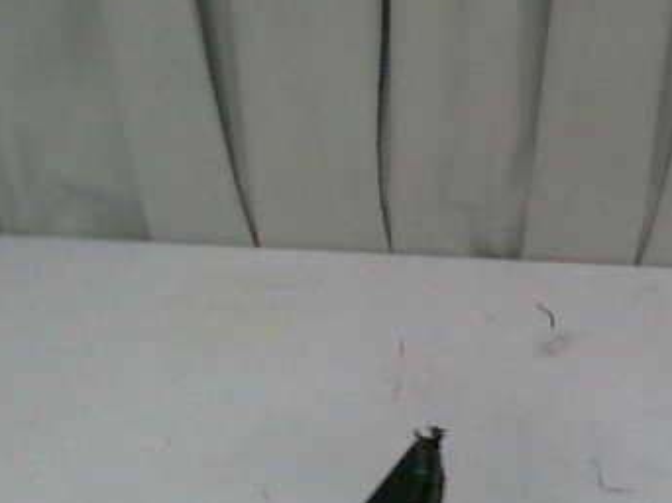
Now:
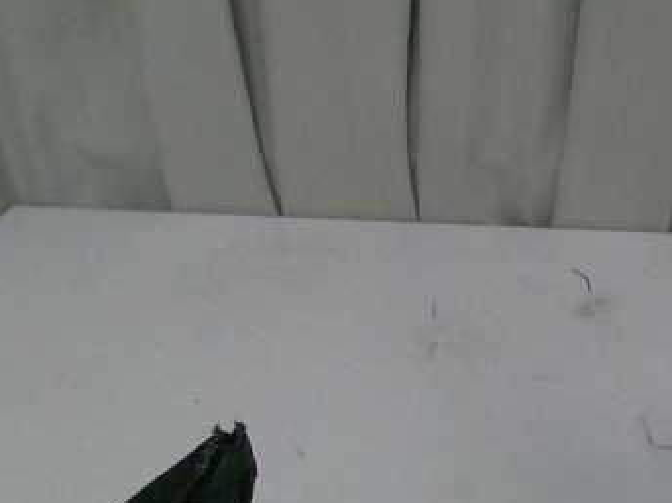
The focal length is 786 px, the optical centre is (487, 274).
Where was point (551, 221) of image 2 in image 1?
[519, 253]
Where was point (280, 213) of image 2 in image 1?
[256, 243]
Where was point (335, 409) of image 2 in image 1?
[300, 449]
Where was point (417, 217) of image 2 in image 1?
[389, 248]
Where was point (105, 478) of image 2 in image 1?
out of view
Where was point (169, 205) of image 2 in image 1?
[148, 234]
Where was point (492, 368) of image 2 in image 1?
[453, 407]
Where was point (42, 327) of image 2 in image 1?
[20, 361]
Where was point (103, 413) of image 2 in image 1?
[77, 452]
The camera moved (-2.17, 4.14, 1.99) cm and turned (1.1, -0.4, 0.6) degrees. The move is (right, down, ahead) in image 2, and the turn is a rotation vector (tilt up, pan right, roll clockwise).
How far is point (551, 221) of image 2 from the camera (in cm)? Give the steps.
Match in image 1: (519, 253)
Lens distortion: small
Corrected for the turn = (519, 253) rotated by (-1.1, 0.4, -0.6) degrees = (524, 268)
Disparity in y = 268 − 221 = 47 px
Pixels from centre = 268 − 274 = -6 px
Depth = (focal length × move down − pixels from centre × move ahead) / disparity = (786 × 4.14 − (-6) × 1.99) / 47 = (3254.04 − (-11.94)) / 47 = 3265.98 / 47 = 69.5 cm
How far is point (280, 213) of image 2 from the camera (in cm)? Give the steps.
Match in image 1: (256, 243)
Lens distortion: small
Corrected for the turn = (256, 243) rotated by (-1.1, 0.4, -0.6) degrees = (262, 261)
Disparity in y = 261 − 213 = 48 px
Pixels from centre = 261 − 274 = -13 px
Depth = (focal length × move down − pixels from centre × move ahead) / disparity = (786 × 4.14 − (-13) × 1.99) / 48 = (3254.04 − (-25.87)) / 48 = 3279.91 / 48 = 68.3 cm
